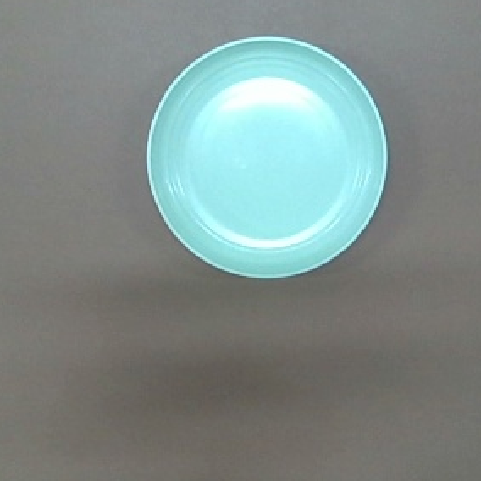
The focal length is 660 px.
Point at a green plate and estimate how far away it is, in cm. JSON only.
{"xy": [268, 139], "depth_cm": 55.7}
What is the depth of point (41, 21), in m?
0.548
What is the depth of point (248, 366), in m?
0.603
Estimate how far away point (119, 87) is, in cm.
55.7
